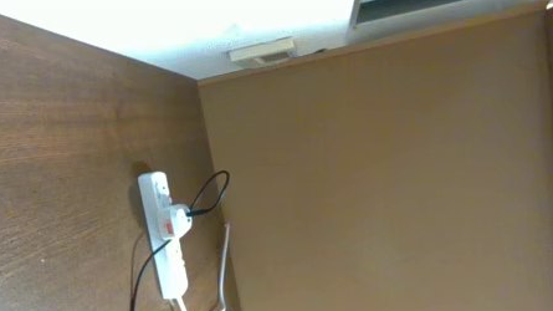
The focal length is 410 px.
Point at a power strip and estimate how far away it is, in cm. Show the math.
Location: (154, 192)
Edge pixels: (157, 172), (181, 296)
Apparent size = √((181 − 157)² + (296 − 172)²) = 126 px
Actual size ≈ 20.5 cm
Distance = focal length × actual size ÷ apparent size = 410 × 20.5 ÷ 126 = 66.7 cm
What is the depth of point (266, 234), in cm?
103.1
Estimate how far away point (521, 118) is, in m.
0.86
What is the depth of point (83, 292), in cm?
46.5
